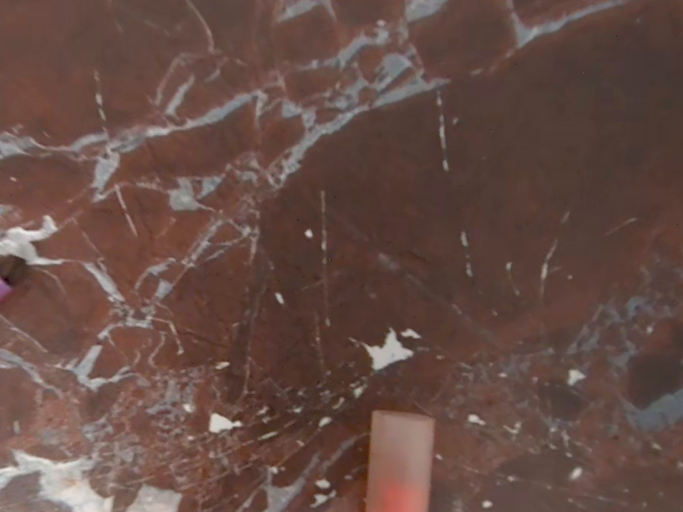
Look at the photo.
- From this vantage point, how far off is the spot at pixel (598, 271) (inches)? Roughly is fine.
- Roughly 7 in
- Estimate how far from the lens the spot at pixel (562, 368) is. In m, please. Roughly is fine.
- Roughly 0.16 m
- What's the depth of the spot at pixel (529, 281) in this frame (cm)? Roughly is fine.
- Roughly 16 cm
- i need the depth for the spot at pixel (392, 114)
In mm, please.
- Roughly 155 mm
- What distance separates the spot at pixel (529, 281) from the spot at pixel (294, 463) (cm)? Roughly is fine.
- Roughly 8 cm
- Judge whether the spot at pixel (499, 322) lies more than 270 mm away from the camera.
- No
